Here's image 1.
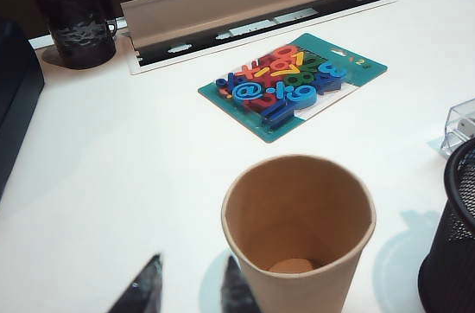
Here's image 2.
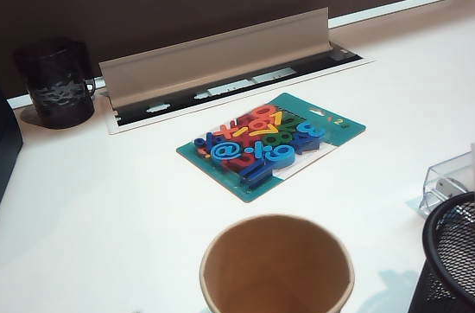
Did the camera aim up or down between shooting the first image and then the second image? up
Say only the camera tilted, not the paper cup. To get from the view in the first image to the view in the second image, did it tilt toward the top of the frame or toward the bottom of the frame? toward the top of the frame
